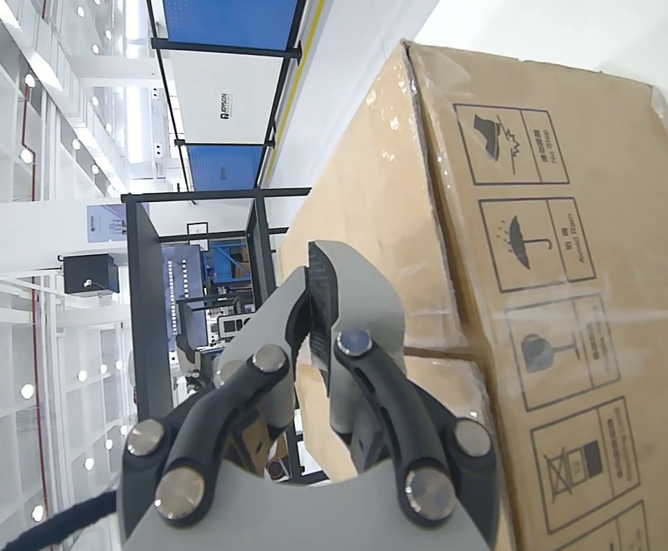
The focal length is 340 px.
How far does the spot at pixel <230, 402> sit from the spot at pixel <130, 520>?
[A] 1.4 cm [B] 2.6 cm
B
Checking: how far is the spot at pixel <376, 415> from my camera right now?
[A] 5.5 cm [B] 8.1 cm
B
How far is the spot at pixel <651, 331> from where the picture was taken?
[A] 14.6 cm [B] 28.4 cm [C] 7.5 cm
A
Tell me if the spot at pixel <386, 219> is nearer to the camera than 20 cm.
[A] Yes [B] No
A
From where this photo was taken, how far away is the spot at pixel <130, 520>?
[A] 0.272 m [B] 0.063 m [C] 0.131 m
B
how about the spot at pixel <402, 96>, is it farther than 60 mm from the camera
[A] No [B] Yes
B
